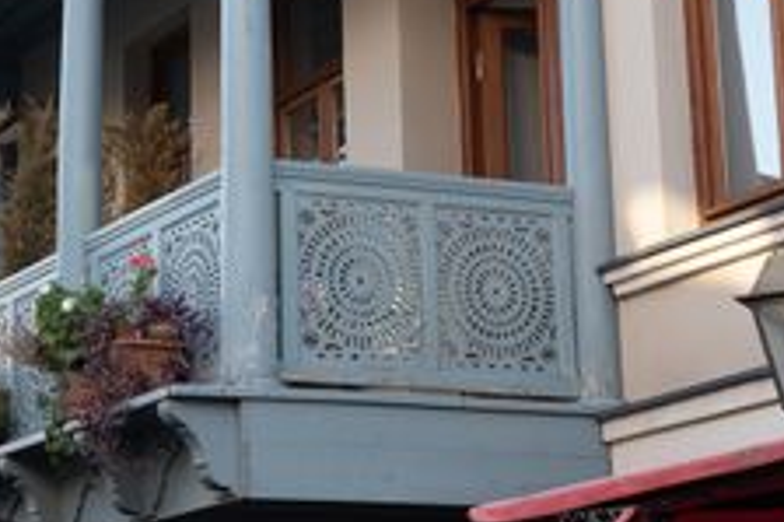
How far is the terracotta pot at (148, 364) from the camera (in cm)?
1085.9
